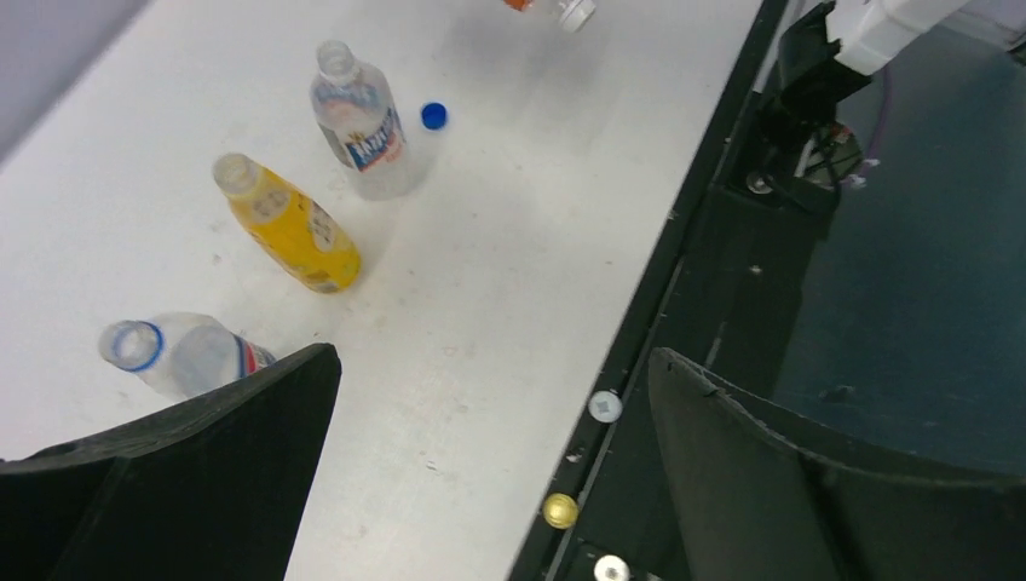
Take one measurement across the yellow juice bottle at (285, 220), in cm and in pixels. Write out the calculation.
Actual size: about 5.4 cm
Endpoints: (261, 245), (309, 197)
Size in pixels = sqrt((309 - 261)^2 + (245 - 197)^2) = 68 px
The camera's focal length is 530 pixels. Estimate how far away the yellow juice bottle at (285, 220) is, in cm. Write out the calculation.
Depth = focal length * actual size / size in pixels = 530 * 5.4 / 68 = 42.1 cm
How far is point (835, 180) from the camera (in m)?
0.601
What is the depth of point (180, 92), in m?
0.622
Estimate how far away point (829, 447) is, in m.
0.079
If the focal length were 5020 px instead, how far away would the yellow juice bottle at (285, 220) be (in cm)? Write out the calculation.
Depth = focal length * actual size / size in pixels = 5020 * 5.4 / 68 = 398.6 cm
